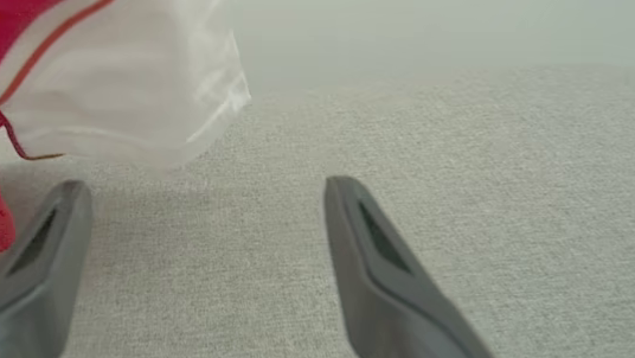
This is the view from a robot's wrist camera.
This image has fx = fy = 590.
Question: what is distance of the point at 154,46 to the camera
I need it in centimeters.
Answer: Looks like 22.1 cm.

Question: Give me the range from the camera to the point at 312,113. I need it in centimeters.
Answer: Roughly 43.4 cm.

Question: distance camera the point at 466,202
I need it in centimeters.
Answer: 33.8 cm from the camera.

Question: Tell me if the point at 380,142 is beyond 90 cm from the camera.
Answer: no

